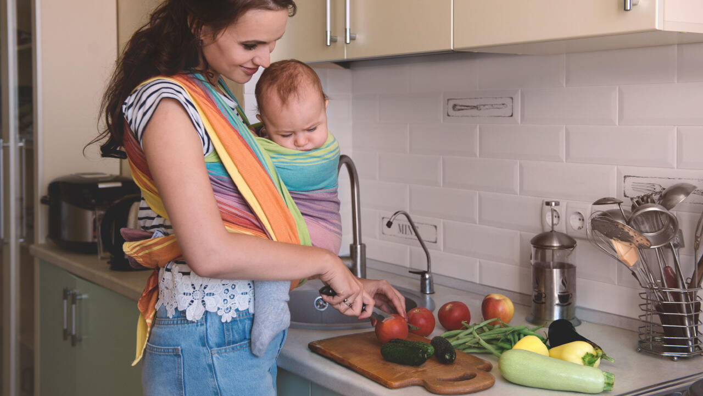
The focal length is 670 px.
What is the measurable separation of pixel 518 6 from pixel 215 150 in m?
0.60

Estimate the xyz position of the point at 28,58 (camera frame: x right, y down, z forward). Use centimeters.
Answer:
(-139, -60, 289)

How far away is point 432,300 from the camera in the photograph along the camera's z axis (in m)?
1.78

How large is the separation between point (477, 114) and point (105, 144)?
3.27 feet

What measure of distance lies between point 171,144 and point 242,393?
0.46 meters

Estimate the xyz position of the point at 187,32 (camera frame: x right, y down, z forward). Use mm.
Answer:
(-273, -275, 1124)

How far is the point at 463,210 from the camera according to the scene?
6.26 ft

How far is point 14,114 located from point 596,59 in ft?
7.12

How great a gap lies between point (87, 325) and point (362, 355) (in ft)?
4.19

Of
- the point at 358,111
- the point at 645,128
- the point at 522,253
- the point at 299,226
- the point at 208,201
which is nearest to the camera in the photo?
the point at 208,201

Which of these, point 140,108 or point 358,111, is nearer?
point 140,108

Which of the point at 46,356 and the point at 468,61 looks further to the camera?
the point at 46,356

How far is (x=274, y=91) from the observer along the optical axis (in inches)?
49.3

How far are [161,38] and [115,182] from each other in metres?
1.33

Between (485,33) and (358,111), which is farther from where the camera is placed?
(358,111)

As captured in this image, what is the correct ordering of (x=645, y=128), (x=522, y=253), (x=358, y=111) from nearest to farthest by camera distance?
(x=645, y=128) → (x=522, y=253) → (x=358, y=111)

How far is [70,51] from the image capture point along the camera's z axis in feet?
8.23

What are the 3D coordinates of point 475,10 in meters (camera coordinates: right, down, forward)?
(0.24, -0.37, 1.31)

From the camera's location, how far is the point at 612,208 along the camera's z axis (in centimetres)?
148

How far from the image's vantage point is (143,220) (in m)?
1.25

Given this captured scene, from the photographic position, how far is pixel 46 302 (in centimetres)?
246

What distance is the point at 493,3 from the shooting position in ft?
4.18

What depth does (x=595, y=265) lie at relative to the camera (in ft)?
5.20
